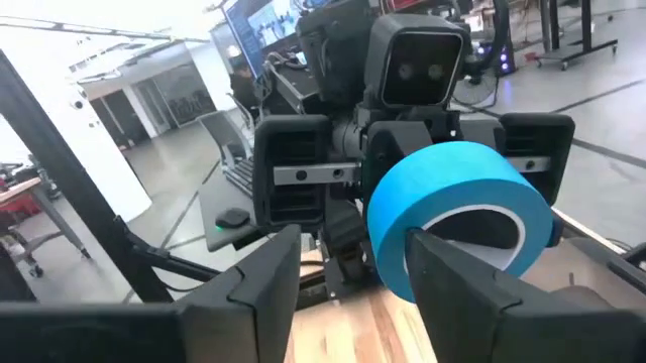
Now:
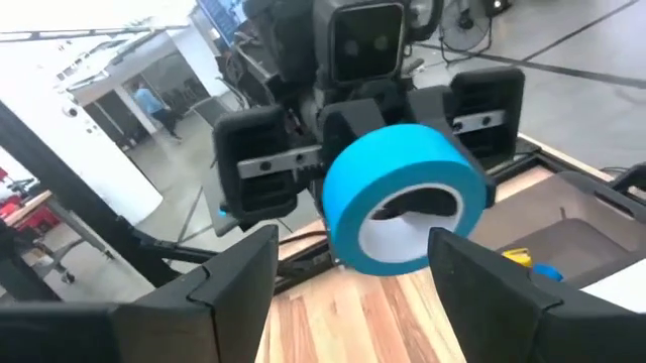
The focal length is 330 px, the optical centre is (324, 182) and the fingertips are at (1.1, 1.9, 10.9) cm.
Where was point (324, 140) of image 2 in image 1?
[367, 157]
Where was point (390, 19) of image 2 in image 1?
[448, 49]
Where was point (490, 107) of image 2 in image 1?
[534, 152]
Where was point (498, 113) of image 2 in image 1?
[542, 159]
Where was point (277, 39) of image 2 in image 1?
[326, 57]
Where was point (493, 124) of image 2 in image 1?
[536, 169]
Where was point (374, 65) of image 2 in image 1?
[423, 93]
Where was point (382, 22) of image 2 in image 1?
[440, 50]
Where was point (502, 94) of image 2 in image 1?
[548, 140]
